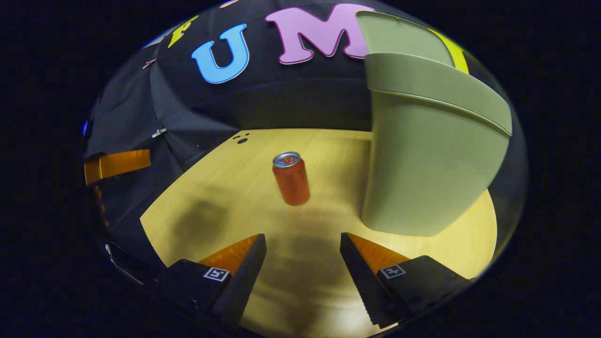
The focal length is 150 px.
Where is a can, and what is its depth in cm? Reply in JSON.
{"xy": [288, 163], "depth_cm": 26.2}
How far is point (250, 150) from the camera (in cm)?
56.8
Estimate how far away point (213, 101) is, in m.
0.549
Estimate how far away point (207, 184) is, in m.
0.436
